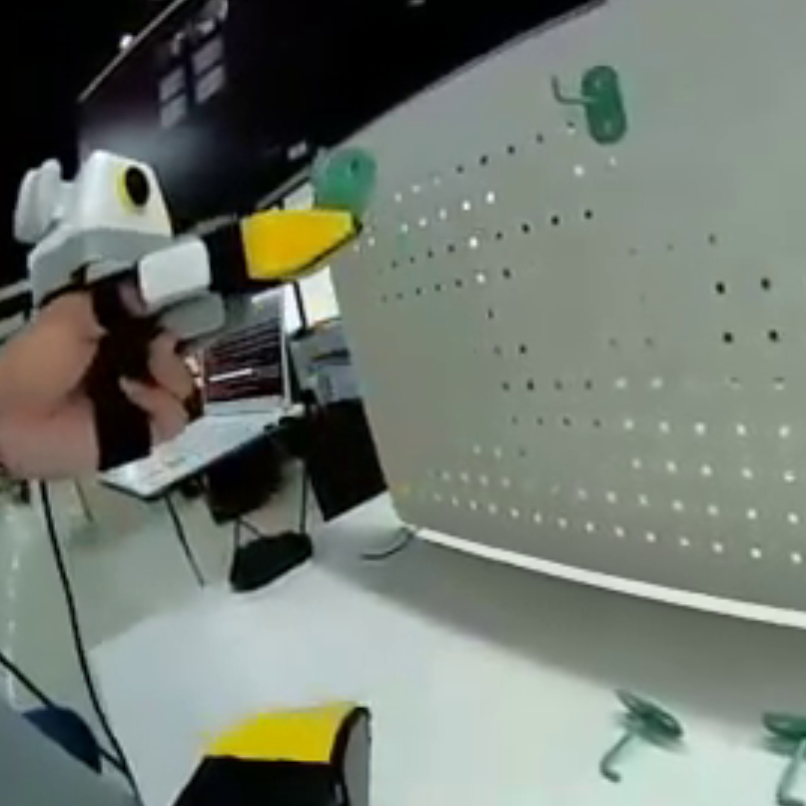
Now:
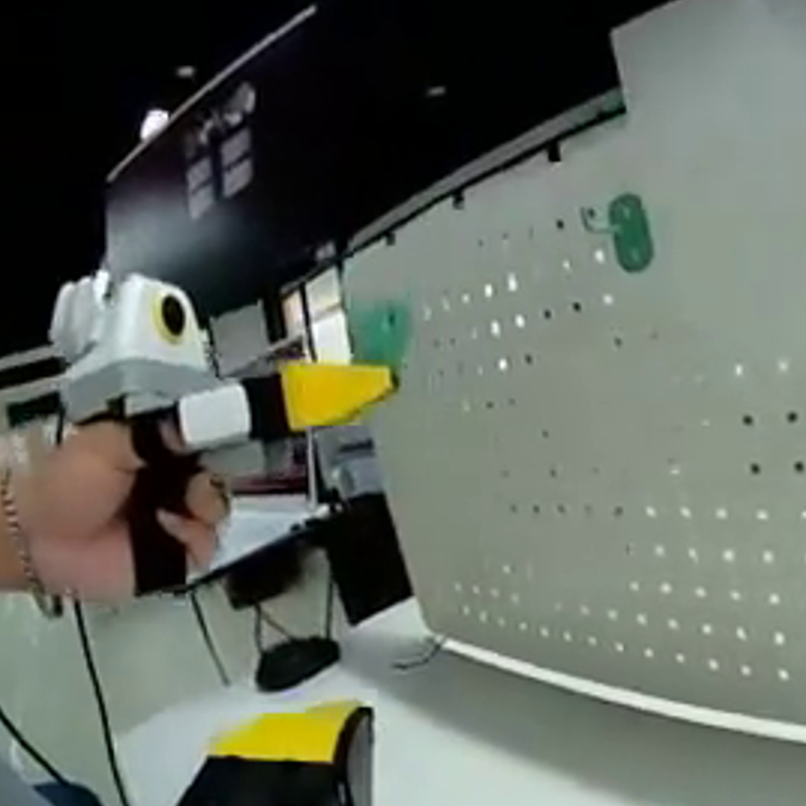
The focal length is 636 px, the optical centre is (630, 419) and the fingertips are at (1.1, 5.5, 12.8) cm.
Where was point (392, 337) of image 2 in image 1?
[355, 182]
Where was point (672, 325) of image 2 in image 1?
[645, 198]
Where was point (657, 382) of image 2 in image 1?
[628, 254]
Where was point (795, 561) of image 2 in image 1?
[769, 434]
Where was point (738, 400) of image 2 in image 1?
[711, 268]
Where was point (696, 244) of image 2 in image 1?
[671, 118]
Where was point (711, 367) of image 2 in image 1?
[684, 237]
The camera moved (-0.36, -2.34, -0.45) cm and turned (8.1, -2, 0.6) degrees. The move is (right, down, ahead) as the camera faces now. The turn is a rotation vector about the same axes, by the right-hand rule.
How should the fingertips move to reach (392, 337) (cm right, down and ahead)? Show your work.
Match in image 1: (355, 182)
Lens distortion: too large to triangulate
Estimated depth ~ 26.6 cm
Right of the camera ~ -10.5 cm
Down from the camera ~ -3.6 cm
From the fingertips = (right, down, depth) - fingertips = (-10.5, -3.6, 26.6) - (1.1, 5.5, 12.8) = (-11.6, -9.1, 13.8) cm
Is that point where the fingertips would close? no
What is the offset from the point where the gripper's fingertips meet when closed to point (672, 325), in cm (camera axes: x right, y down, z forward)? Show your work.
Match in image 1: (645, 198)
Lens distortion: too large to triangulate
Estimated depth ~ 35.1 cm
Right of the camera = (x - centre x) * depth / focal length = (672 - 630) * 35.1 / 636 = 2.3 cm
Down from the camera = (y - centre y) * depth / focal length = (325 - 419) * 35.1 / 636 = -5.2 cm
From the fingertips = (right, down, depth) - fingertips = (2.3, -5.2, 35.1) - (1.1, 5.5, 12.8) = (1.2, -10.7, 22.3) cm
Is that point where the fingertips would close? no
